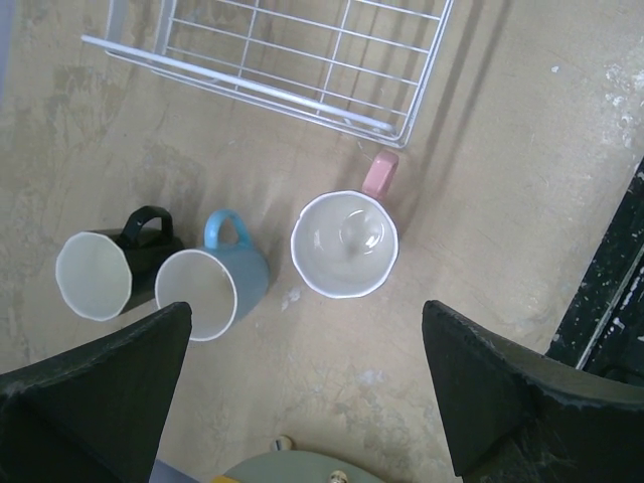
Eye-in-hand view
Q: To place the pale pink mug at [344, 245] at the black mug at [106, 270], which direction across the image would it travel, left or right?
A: Left
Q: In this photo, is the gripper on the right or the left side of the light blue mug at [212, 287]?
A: Right
